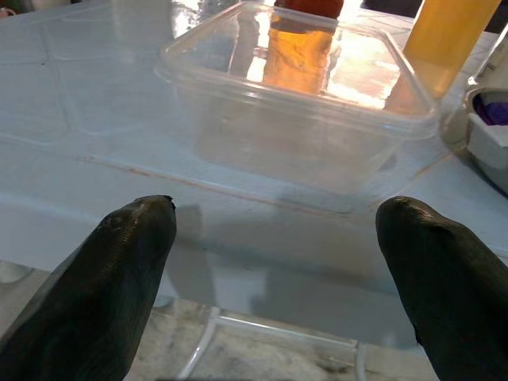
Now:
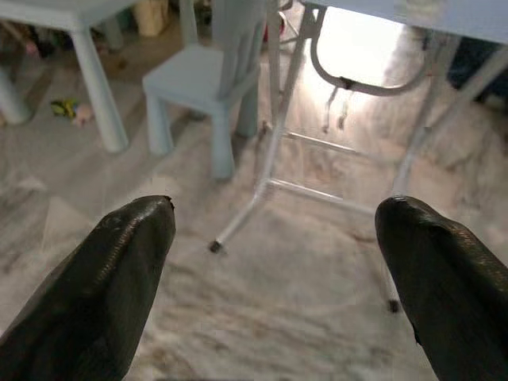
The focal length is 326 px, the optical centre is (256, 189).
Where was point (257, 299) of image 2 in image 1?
out of view
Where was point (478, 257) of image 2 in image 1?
on the gripper
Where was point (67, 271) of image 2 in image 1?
on the gripper
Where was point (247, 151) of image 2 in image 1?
hidden
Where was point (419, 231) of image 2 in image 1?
on the gripper
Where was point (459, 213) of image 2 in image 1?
hidden
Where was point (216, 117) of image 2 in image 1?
hidden
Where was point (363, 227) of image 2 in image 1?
[332, 352]
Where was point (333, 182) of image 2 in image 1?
hidden
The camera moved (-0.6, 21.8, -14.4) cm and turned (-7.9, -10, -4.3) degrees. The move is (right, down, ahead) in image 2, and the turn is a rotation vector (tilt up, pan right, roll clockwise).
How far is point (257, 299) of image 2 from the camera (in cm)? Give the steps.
In image 1: out of view, so can't triangulate
Depth ≈ 85.2 cm
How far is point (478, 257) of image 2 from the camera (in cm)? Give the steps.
In image 1: it moves with the camera, so can't triangulate
Depth ≈ 6.5 cm
